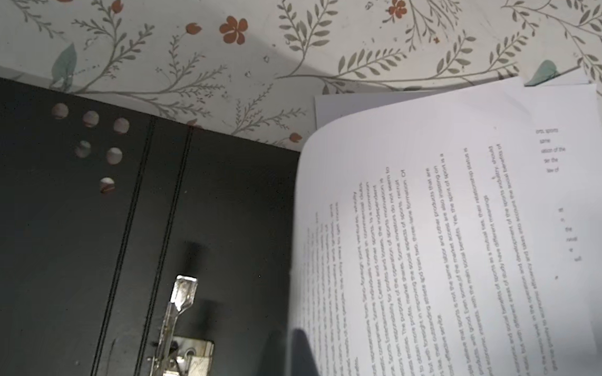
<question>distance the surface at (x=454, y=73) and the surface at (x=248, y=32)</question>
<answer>5.4 inches</answer>
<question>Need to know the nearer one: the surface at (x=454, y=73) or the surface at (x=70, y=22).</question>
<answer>The surface at (x=70, y=22)</answer>
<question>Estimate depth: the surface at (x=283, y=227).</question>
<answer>8.0 inches</answer>
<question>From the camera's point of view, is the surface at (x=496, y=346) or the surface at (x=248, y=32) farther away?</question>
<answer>The surface at (x=496, y=346)</answer>
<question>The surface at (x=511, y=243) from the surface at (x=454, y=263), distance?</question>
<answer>1.7 inches</answer>
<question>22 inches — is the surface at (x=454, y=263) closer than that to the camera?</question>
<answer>Yep</answer>
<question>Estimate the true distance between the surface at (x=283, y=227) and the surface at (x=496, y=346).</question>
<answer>6.0 inches</answer>
